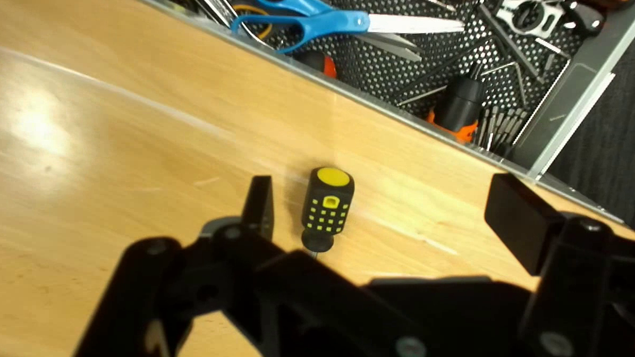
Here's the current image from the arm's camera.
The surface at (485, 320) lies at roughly 7.9 centimeters from the camera.
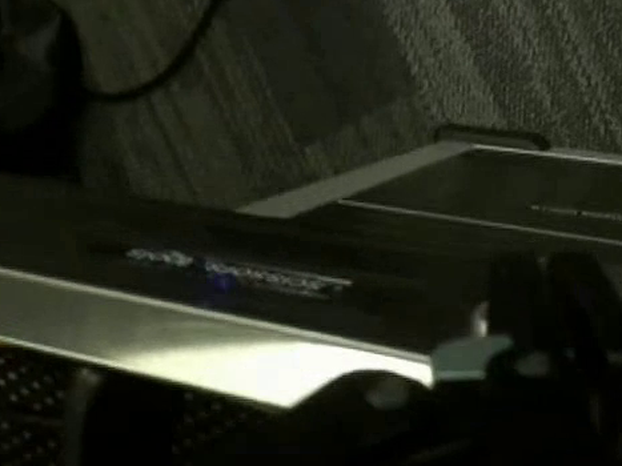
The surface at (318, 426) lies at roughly 11.3 centimeters from the camera.
